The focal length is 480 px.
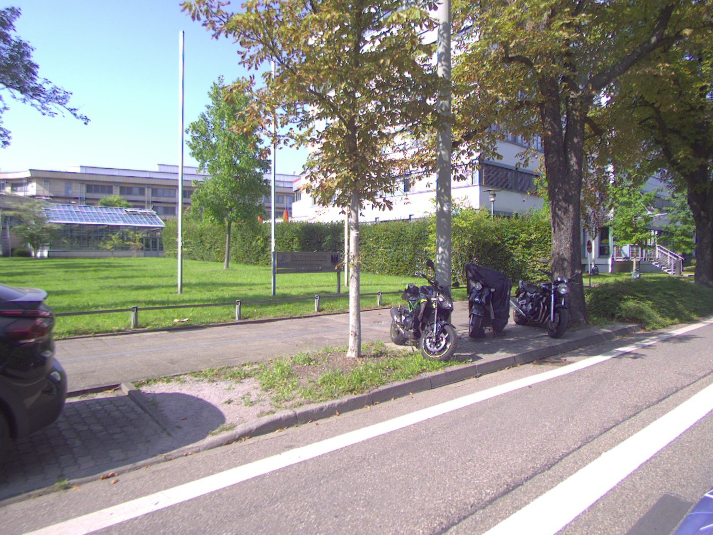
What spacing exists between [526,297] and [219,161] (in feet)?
67.5

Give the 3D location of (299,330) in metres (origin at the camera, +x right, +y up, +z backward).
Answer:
(-1.10, -1.15, -9.09)

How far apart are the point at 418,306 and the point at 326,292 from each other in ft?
30.5

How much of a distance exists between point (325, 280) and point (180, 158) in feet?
28.0

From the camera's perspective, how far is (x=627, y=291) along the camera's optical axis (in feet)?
39.4

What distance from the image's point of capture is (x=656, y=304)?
478 inches

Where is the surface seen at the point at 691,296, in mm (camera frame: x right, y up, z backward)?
(9353, -770, -13780)

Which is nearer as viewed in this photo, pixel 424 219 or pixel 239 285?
pixel 239 285

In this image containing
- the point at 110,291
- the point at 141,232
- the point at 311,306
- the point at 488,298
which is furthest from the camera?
the point at 141,232

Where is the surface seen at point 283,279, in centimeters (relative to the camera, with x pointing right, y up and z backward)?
(-324, -51, -2071)

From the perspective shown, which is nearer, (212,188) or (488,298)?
(488,298)

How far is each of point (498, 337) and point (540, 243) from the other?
42.8ft

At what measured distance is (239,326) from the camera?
30.9 ft

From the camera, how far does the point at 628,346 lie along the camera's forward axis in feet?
27.6

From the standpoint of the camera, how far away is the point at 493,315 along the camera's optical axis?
881 centimetres

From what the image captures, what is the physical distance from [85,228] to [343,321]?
5459 centimetres

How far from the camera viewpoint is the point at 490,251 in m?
22.2

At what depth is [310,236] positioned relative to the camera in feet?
105

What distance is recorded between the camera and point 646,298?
1197cm

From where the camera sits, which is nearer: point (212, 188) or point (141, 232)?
point (212, 188)

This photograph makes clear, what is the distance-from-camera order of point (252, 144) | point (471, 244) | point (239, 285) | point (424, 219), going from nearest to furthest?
point (252, 144) < point (239, 285) < point (471, 244) < point (424, 219)

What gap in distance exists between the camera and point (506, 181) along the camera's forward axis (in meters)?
31.5

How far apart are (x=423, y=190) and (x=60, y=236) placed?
3791cm
